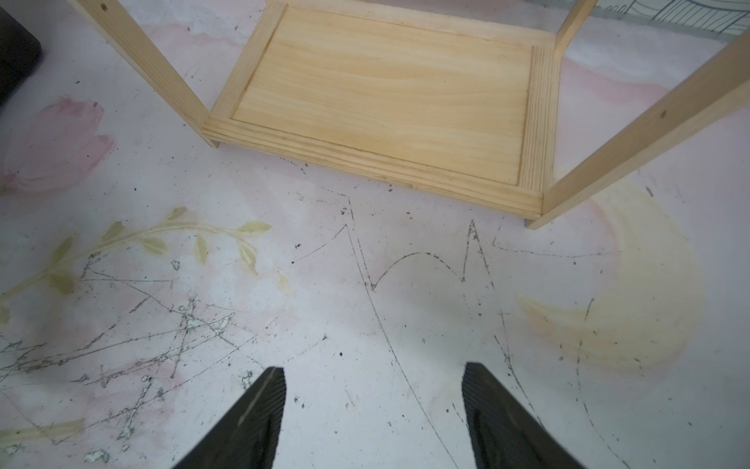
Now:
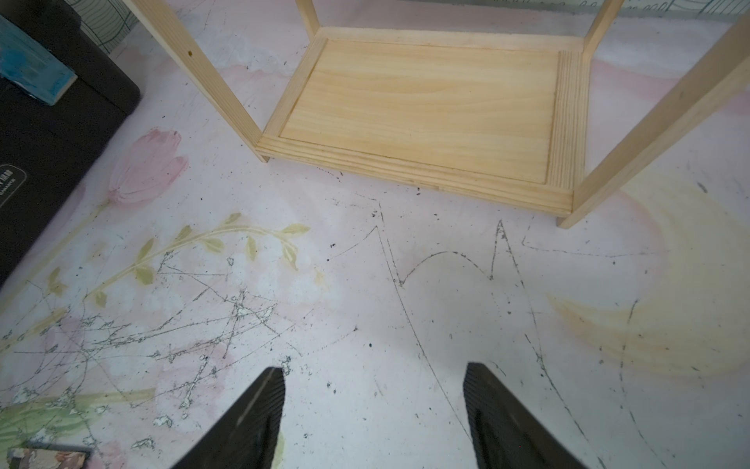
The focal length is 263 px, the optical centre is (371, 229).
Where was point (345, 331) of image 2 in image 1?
[314, 340]
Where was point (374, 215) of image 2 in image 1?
[343, 212]
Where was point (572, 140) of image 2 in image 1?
[542, 141]
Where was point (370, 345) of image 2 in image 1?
[341, 354]
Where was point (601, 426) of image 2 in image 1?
[559, 419]
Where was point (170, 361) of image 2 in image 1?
[103, 386]
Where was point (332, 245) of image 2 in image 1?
[296, 246]
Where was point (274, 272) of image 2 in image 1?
[229, 277]
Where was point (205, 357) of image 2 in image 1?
[148, 377]
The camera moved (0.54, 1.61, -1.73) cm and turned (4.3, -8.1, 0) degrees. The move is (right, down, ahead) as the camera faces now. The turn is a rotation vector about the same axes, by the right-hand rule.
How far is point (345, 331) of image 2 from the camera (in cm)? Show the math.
Match in image 1: (314, 340)
Lens distortion: small, but non-square pixels can throw off triangulation
Depth by eye ≈ 21.6 cm
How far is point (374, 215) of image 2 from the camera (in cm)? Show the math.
Match in image 1: (343, 212)
Lens distortion: small
With the camera's turn undone = (343, 212) rotated by (-4.3, 8.1, 0) degrees = (380, 232)
Disparity in y = 232 - 215 = 17 px
Pixels from centre = 232 - 229 = 3 px
Depth = (focal length · move down - pixels from centre · move ahead) / disparity = (263 · 1.61 - 3 · (-1.73)) / 17 = (423.43 - (-5.19)) / 17 = 428.62 / 17 = 25.2 cm
